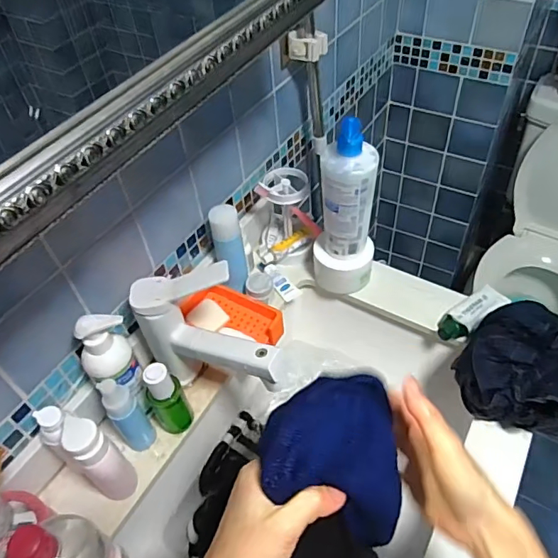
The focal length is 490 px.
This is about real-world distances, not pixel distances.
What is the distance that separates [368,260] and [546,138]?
84.4 cm

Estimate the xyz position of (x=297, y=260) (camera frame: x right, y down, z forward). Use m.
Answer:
(0.031, -0.030, 0.774)

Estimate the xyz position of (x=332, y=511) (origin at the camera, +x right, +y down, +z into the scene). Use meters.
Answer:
(0.039, 0.165, 0.353)

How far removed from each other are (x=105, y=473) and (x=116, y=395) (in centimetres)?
7.8

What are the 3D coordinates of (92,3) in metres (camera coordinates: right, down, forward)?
(-0.758, -1.126, 1.988)

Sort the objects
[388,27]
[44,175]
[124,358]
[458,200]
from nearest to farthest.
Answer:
[44,175] → [124,358] → [388,27] → [458,200]

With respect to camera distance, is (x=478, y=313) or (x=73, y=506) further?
(x=478, y=313)

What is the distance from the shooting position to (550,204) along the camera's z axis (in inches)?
51.96

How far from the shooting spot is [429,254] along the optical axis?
1.450 metres

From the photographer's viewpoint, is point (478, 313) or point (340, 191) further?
point (478, 313)

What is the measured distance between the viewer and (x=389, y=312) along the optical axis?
0.707m

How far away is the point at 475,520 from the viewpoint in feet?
1.136

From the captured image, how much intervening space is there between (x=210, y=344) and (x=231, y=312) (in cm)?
14.8

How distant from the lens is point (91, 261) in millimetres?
532

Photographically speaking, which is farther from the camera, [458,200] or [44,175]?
[458,200]

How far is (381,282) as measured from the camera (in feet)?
2.405

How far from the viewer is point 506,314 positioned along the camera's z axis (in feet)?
1.992

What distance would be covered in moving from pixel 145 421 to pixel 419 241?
3.437 feet

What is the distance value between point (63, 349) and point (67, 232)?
5.31 inches

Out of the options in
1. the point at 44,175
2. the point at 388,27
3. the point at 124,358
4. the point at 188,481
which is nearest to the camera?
the point at 44,175

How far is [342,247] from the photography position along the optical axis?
26.50 inches

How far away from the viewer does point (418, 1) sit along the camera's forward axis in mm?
980

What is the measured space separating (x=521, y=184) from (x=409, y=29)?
57.2 centimetres
